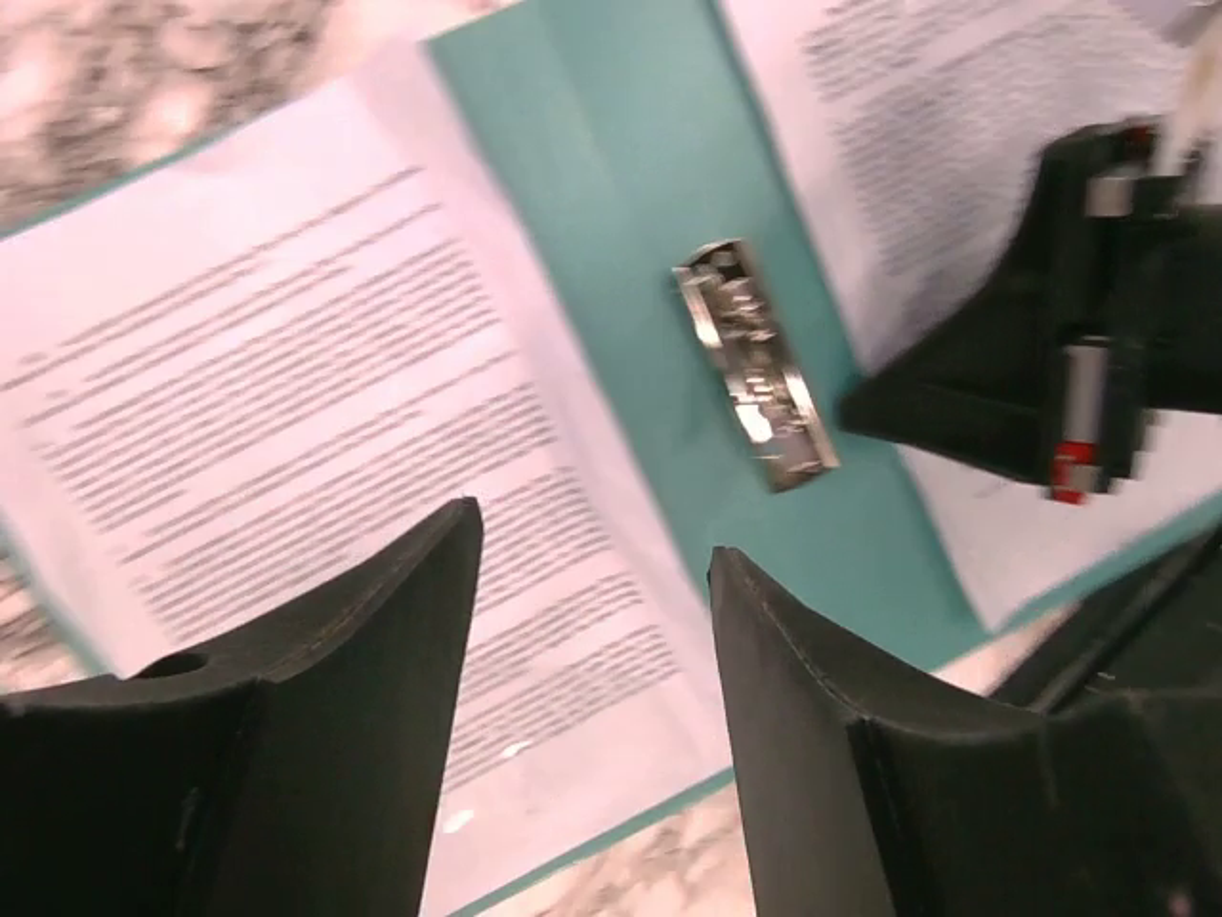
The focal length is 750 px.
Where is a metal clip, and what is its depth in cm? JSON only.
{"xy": [739, 335], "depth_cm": 28.2}
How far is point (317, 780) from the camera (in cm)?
7.5
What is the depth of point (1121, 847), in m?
0.034
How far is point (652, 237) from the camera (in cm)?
27.4
